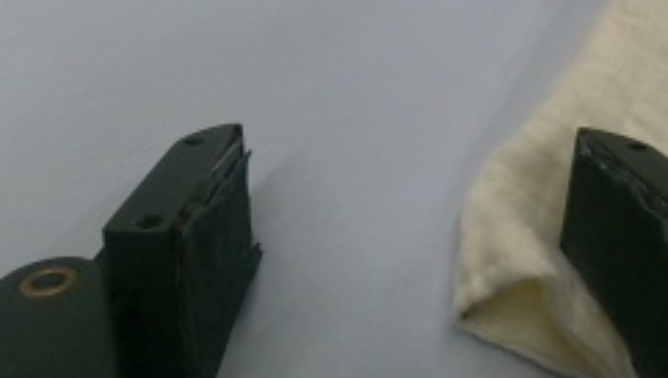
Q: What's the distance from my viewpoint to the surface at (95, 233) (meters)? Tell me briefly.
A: Maybe 0.109 metres.
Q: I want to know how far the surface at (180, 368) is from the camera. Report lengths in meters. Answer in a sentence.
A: The depth is 0.073 metres.
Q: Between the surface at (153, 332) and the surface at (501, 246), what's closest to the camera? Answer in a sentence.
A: It's the surface at (153, 332).
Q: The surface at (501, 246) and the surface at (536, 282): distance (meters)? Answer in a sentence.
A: My estimate is 0.008 metres.
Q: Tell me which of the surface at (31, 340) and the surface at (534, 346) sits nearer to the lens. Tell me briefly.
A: The surface at (31, 340), it seems.
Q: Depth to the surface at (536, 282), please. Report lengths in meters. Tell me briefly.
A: Roughly 0.094 metres.
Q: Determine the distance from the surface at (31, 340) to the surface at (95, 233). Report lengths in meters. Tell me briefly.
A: Looks like 0.051 metres.
